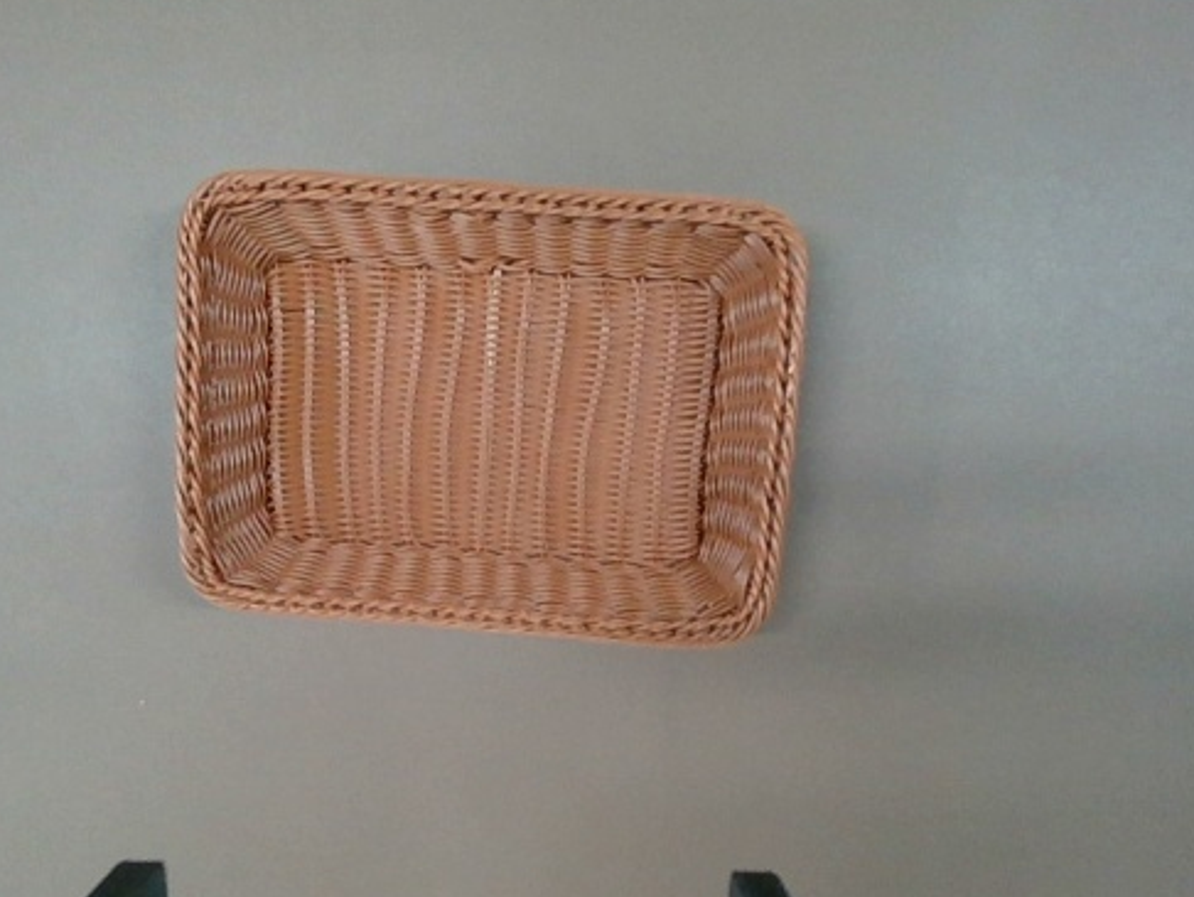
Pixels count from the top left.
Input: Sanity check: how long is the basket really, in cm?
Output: 34.4
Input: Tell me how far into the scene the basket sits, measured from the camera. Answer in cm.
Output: 58.5
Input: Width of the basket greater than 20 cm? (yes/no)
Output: Yes.
